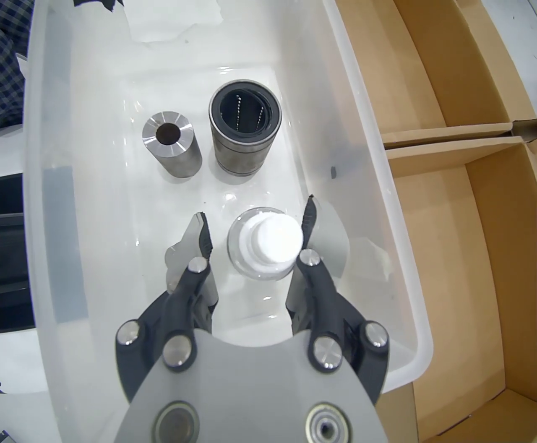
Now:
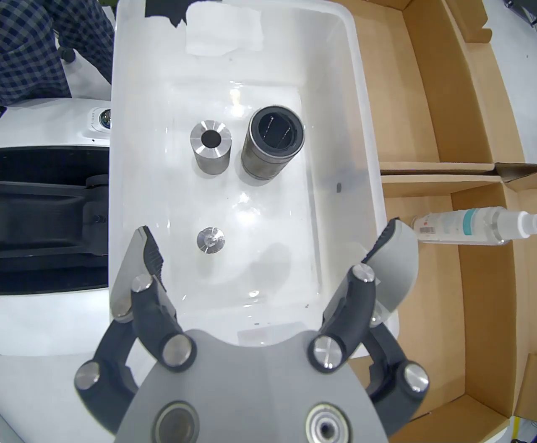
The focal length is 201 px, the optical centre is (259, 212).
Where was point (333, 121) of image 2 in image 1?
[316, 93]
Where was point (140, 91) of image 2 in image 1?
[91, 95]
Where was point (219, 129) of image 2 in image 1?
[176, 121]
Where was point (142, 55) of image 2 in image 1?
[85, 52]
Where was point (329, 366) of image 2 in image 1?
on the gripper
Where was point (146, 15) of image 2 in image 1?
[75, 4]
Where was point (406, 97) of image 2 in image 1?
[398, 62]
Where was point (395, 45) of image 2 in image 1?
[378, 8]
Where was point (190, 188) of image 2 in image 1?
[160, 197]
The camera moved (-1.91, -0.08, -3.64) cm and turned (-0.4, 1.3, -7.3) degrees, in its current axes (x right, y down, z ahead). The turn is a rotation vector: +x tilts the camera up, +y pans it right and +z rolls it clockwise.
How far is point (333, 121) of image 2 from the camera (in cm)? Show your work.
Same point in image 1: (316, 93)
Lens distortion: small
Without the rotation = (316, 93) rotated by (0.4, -1.3, 7.3) degrees = (326, 100)
Parallax in y = 100 − 121 = -21 px
Pixels from centre = 100 − 212 = -112 px
Depth = (focal length × move down − pixels from centre × move ahead) ÷ parallax = (201 × (-0.08) − (-112) × (-3.64)) ÷ (-21) = (-16.08 − 407.68) ÷ (-21) = -423.76 ÷ (-21) = 20.2 cm
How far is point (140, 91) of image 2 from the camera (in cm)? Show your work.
Same point in image 1: (91, 95)
Lens distortion: too large to triangulate
Depth ≈ 22.3 cm
